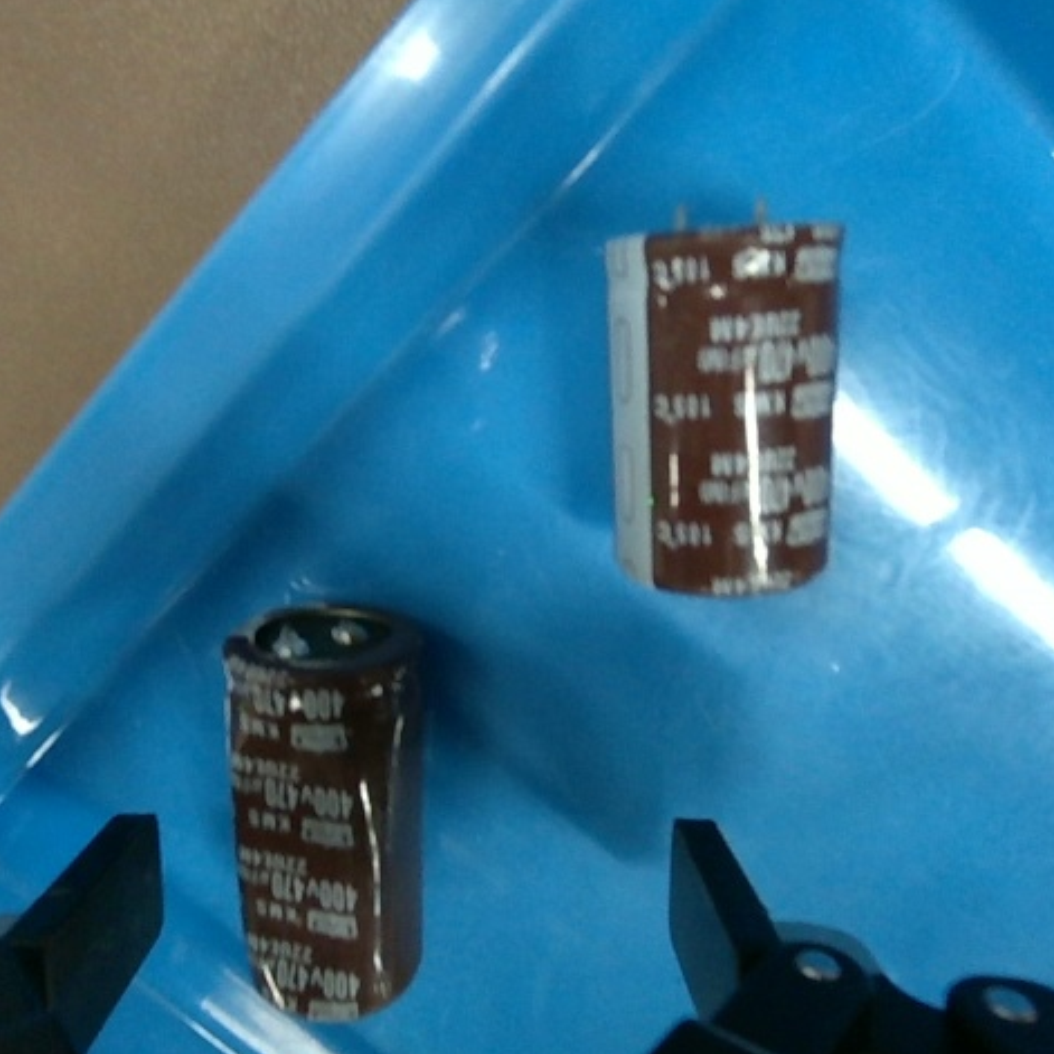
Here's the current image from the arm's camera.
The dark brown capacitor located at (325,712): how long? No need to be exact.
6 centimetres
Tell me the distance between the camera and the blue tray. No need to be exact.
15 centimetres
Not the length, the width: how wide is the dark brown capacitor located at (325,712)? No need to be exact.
3 centimetres
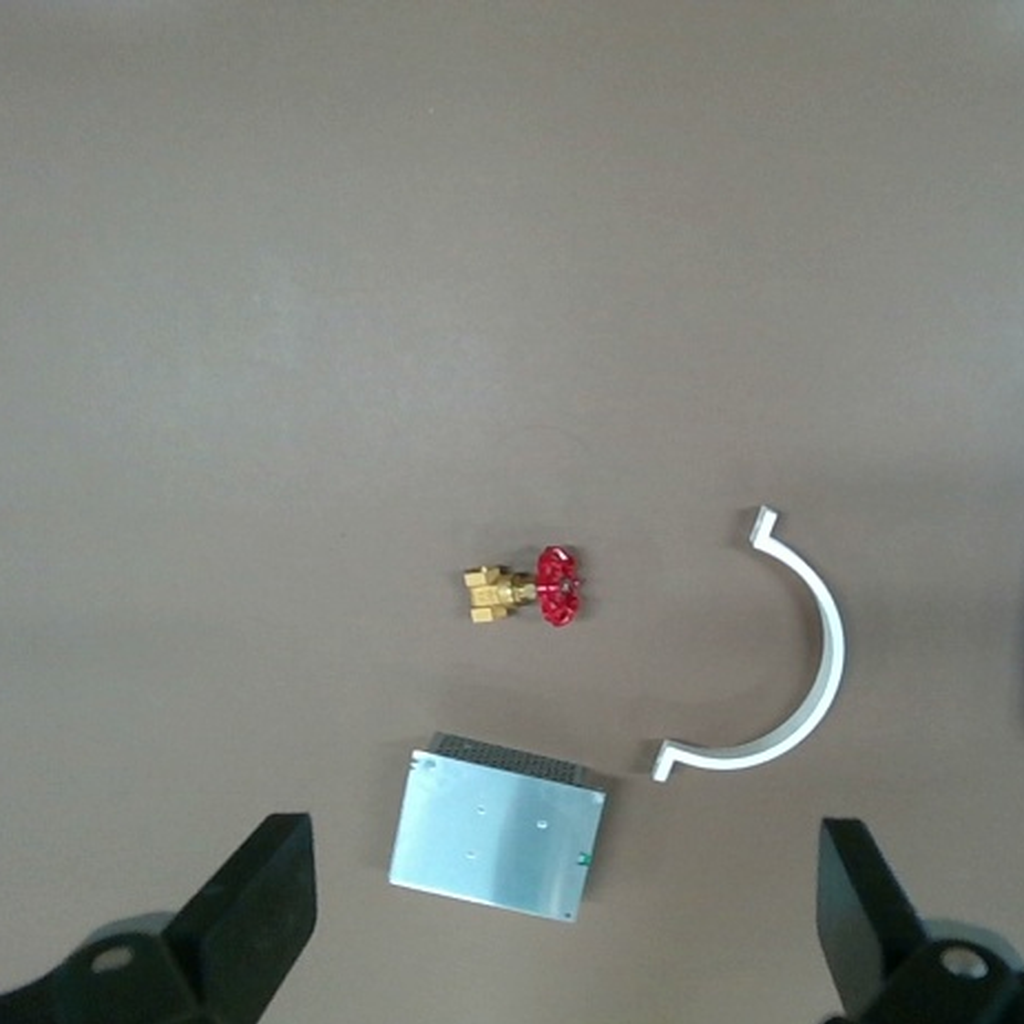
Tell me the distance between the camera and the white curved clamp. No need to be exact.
57 centimetres
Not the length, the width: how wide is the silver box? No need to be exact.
13 centimetres
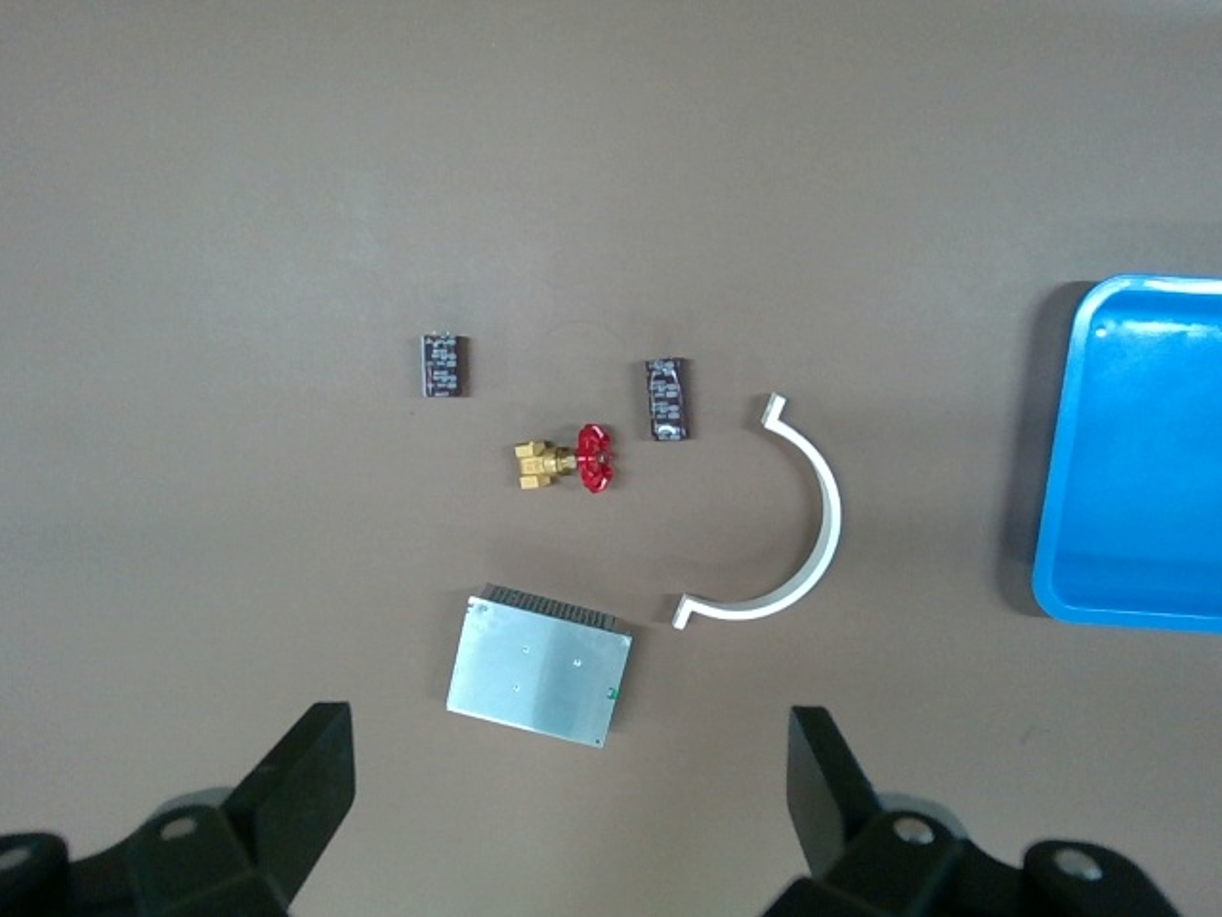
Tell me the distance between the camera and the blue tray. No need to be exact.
58 centimetres
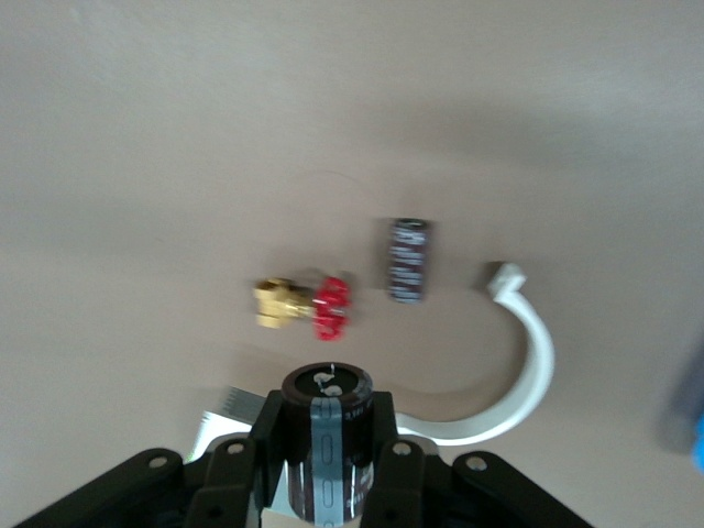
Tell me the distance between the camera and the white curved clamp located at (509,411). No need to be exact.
38 centimetres
